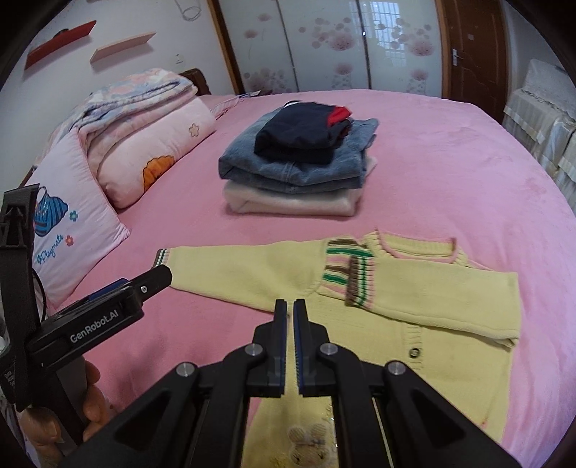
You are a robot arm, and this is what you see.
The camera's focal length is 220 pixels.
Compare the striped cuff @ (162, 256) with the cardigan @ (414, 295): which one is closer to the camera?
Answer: cardigan
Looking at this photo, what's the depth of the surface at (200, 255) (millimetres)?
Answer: 375
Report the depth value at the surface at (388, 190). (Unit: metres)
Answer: 0.409
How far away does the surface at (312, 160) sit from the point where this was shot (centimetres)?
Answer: 35.2
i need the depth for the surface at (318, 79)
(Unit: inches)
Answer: 64.4
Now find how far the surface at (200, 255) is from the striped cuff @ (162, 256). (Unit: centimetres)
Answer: 9.5
